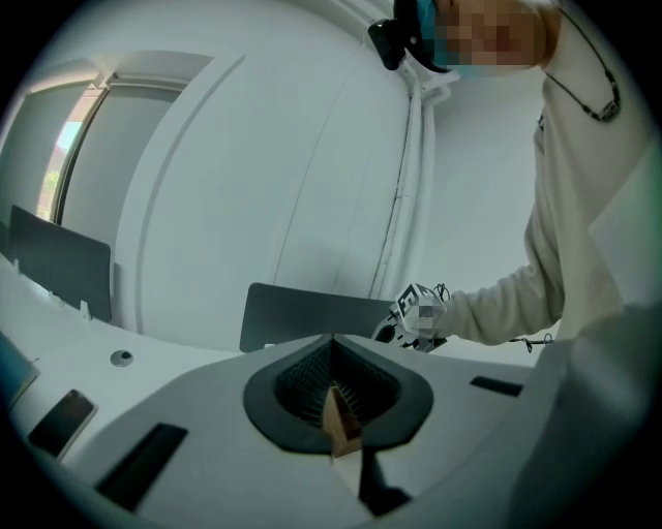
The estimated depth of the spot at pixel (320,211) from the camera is 24 inches.
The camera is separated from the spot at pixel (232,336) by 19 inches.
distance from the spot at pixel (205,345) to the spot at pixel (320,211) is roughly 27 inches
